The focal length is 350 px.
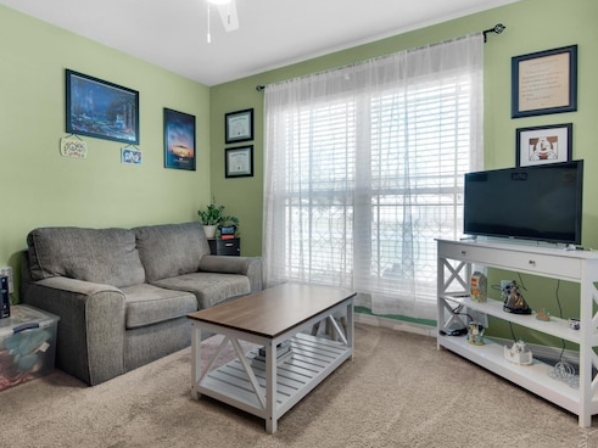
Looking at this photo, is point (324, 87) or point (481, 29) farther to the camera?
point (324, 87)

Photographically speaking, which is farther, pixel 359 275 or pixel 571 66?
pixel 359 275

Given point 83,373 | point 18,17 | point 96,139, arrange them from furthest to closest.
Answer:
1. point 96,139
2. point 18,17
3. point 83,373

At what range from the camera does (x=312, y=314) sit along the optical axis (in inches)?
81.2

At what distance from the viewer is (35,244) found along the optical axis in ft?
8.12

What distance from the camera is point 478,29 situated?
9.62ft

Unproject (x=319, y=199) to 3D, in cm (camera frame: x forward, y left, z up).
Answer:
(360, -20, 26)

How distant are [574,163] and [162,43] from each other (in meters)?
3.32

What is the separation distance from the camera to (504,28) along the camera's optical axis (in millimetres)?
2840

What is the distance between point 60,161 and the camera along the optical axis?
9.32ft

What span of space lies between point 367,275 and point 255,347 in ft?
4.18

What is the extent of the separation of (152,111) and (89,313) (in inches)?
94.4

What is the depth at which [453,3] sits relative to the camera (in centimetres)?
280

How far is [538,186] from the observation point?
233 cm

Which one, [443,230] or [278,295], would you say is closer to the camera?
[278,295]

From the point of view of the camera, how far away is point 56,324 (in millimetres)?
2197

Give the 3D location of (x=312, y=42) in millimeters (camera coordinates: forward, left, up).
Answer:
(3325, -116, 1736)

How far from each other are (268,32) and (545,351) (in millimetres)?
3362

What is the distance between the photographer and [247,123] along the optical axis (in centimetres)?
407

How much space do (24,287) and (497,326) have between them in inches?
145

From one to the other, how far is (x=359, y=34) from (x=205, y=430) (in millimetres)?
3299

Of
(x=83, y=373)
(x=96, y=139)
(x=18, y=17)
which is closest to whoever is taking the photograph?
(x=83, y=373)

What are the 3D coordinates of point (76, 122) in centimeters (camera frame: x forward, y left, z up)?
(294, 200, 91)
